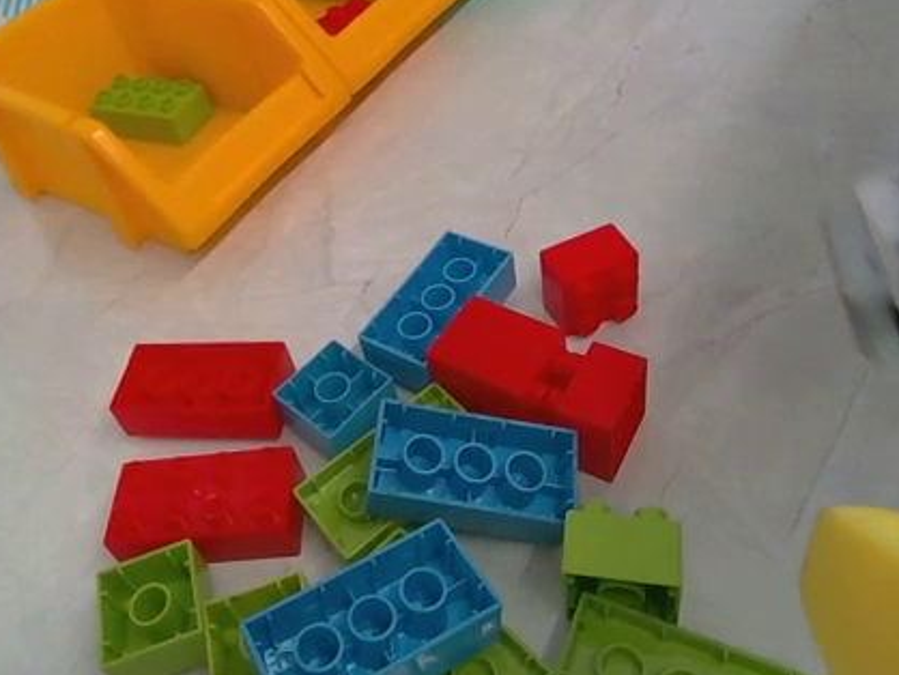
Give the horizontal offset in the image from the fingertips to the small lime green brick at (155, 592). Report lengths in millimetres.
68 mm left
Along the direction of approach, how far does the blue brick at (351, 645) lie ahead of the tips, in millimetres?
85 mm
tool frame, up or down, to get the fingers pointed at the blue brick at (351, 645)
down
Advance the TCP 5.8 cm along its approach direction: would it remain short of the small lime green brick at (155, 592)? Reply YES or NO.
YES
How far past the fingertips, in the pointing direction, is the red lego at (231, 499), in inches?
5.8 in
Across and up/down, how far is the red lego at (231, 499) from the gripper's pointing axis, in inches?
1.9 in left / 5.1 in down
